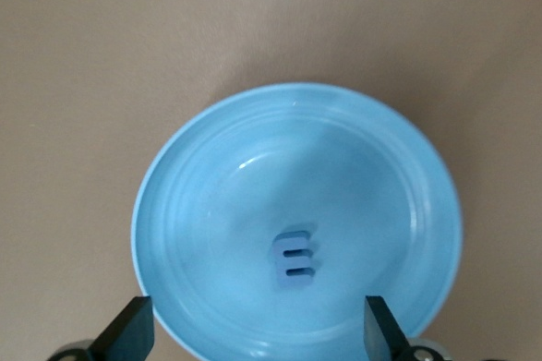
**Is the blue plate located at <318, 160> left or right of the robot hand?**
Going by the photo, right.

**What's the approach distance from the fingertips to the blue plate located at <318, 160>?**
About 6.1 cm along the axis.

